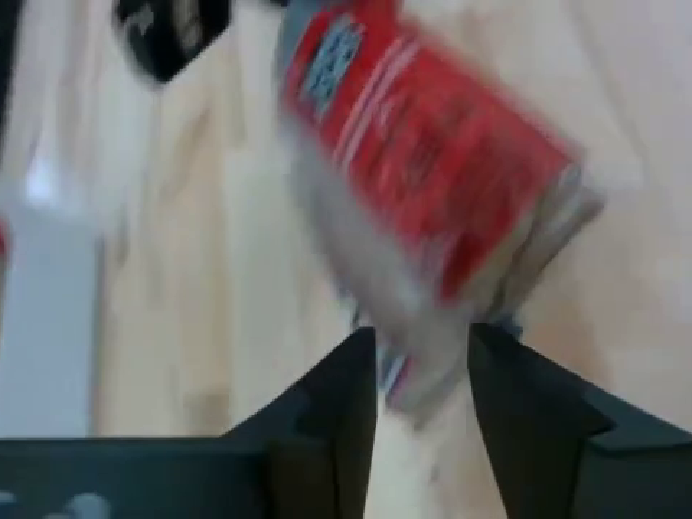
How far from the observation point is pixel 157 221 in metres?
0.32

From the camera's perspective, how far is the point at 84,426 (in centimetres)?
27.4

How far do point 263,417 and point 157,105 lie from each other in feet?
1.17

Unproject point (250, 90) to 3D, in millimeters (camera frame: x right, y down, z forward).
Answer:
(-66, -117, 329)

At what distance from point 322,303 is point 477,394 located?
6.14 inches

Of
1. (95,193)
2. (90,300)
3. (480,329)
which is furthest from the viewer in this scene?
(95,193)

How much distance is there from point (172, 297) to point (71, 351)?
0.06 m

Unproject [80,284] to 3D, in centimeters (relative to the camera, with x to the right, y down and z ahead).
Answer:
(-16.8, 1.6, 30.5)

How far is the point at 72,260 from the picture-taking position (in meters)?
0.31

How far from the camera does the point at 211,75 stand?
0.35 metres

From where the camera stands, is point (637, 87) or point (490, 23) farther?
point (490, 23)

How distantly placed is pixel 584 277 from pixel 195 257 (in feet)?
0.72

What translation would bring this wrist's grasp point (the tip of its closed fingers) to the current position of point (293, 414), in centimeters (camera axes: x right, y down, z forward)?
(-2.5, 0.1, -4.3)

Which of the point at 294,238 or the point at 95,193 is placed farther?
the point at 95,193

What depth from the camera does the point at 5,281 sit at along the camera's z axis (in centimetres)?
27.2

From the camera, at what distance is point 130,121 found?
373 millimetres

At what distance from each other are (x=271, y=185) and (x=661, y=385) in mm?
226

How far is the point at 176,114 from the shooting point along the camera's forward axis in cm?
35.3

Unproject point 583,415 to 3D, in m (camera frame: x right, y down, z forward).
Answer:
(0.032, 0.021, 0.061)

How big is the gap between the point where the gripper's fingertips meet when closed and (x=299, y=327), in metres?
0.14

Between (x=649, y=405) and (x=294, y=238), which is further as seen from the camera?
(x=294, y=238)

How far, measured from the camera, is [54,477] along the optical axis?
37 millimetres

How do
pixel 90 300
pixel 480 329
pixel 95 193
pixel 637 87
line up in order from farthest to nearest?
pixel 95 193 > pixel 90 300 > pixel 637 87 > pixel 480 329

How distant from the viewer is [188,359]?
0.27m

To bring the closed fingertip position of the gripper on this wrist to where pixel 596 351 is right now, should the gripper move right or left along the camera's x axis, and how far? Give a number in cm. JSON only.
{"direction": "right", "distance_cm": 8.2}

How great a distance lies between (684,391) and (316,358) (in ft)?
0.52

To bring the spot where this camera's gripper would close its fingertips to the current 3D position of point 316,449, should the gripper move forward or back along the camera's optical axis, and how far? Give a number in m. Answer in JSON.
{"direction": "back", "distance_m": 0.055}
